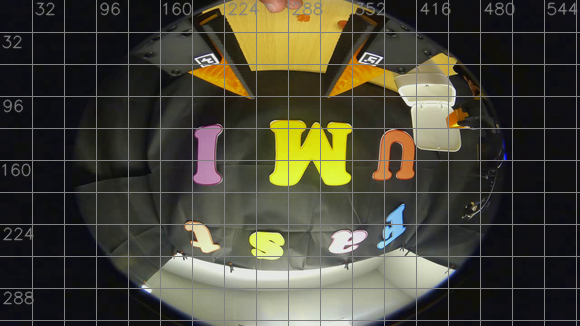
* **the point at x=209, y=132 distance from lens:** 22.1 inches
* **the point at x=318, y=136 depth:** 23.0 inches
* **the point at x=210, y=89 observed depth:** 22.6 inches
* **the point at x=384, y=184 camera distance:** 24.0 inches
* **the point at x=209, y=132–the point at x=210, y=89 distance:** 10.5 inches
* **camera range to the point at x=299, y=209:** 25.1 inches
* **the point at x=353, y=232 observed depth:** 25.7 inches
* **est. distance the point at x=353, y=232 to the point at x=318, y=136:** 24.4 inches
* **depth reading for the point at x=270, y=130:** 22.7 inches
